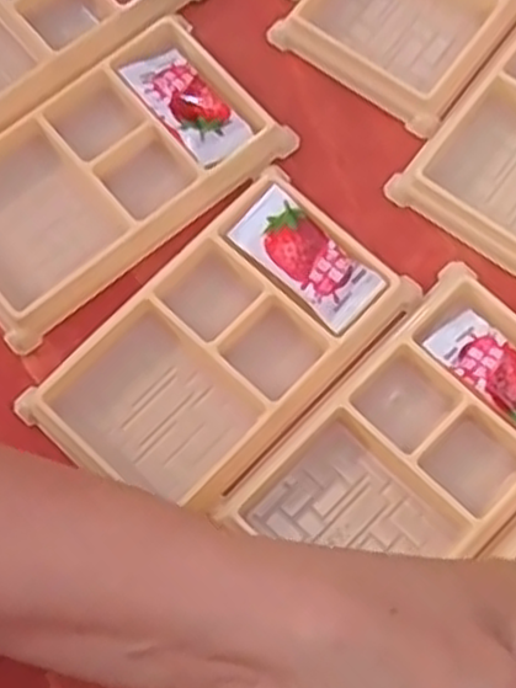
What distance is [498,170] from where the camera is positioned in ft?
1.179

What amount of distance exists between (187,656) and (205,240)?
0.172 metres

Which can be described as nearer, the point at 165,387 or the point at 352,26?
the point at 165,387

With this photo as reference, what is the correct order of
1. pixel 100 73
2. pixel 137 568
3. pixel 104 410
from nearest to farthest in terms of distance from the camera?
pixel 137 568 < pixel 104 410 < pixel 100 73

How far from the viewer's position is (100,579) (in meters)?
0.213

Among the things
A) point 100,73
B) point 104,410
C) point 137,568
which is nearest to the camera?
point 137,568

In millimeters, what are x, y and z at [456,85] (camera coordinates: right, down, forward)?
(79, -103, 365)

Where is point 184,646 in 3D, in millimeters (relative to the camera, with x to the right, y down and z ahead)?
(-19, 76, 217)

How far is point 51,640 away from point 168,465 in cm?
10.5

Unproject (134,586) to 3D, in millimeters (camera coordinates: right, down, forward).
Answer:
(-30, 60, 213)

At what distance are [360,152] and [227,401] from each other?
0.386ft

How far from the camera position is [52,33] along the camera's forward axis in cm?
38.4

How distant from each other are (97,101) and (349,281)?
0.128m

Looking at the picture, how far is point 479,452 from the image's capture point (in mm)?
328

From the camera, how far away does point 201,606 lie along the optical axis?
0.675ft

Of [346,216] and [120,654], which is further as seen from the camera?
[346,216]

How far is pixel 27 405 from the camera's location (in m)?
0.326

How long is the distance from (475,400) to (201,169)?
137 millimetres

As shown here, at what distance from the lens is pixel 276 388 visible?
1.077ft

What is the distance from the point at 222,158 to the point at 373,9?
0.095 meters

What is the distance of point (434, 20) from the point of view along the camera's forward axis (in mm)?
381

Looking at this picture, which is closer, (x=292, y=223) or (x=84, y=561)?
(x=84, y=561)

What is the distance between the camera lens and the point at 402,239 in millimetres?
354
